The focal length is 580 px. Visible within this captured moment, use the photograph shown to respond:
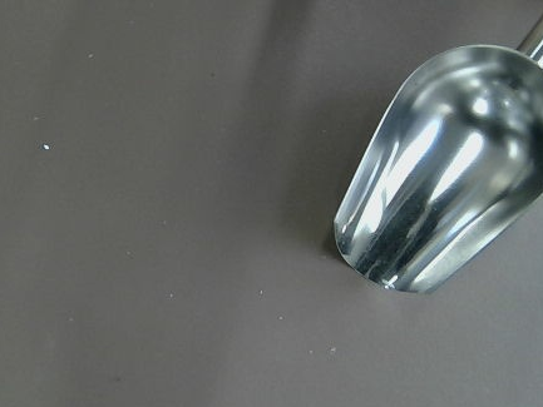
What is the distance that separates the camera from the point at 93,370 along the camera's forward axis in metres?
0.339

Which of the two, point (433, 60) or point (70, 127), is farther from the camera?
point (70, 127)

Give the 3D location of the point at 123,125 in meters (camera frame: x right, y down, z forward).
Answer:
(-0.092, -0.048, 0.355)

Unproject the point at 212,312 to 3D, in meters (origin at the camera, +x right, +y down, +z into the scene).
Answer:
(-0.035, 0.065, 0.347)

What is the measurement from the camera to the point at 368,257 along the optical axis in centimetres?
34.2

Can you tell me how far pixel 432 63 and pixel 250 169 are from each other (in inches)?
4.76

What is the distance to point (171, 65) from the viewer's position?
36.1 centimetres

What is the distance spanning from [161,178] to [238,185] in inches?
1.89

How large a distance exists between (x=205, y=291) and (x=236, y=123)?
105 mm

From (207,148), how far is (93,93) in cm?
8.0

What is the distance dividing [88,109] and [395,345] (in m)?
0.236

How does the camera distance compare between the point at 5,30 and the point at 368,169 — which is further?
the point at 5,30

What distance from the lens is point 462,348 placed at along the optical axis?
353mm

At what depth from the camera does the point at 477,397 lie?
1.149 feet

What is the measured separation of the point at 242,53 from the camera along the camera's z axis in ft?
1.194

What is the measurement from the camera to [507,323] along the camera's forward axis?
35.6cm

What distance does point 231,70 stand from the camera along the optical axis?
36.2 centimetres

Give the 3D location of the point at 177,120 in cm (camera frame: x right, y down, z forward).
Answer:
(-5.9, -5.2, 35.7)

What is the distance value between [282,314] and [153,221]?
0.317 ft

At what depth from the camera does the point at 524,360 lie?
0.354 metres
